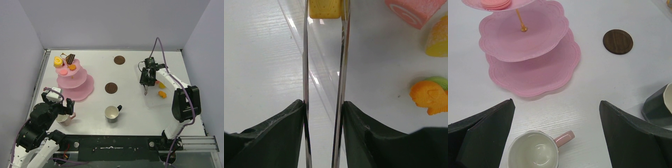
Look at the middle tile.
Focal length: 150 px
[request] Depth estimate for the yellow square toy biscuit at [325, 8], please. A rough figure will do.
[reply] 17 cm
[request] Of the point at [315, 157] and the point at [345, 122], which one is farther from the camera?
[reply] the point at [315, 157]
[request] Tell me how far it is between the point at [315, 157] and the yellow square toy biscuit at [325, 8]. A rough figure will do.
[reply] 25 cm
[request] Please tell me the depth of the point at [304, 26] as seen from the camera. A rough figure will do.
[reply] 18 cm
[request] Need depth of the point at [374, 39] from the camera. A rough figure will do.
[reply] 19 cm
